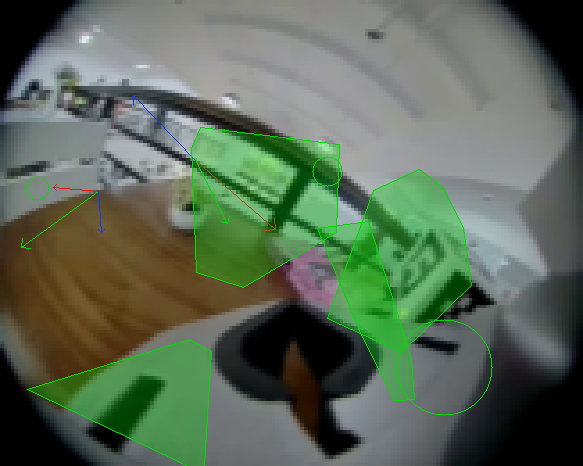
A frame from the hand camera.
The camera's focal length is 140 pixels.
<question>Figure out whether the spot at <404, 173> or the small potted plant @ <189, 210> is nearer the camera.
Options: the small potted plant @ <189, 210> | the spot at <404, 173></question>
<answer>the small potted plant @ <189, 210></answer>
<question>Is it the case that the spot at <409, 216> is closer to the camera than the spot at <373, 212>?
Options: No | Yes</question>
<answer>No</answer>
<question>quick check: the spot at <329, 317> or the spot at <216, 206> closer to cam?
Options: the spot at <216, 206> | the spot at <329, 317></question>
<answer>the spot at <329, 317></answer>
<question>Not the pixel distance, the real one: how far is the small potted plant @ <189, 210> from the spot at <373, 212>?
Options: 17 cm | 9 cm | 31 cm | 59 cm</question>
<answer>59 cm</answer>
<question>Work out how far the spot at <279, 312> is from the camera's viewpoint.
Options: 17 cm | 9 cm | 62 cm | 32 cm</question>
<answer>9 cm</answer>
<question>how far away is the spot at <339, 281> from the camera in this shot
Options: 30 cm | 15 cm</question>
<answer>30 cm</answer>
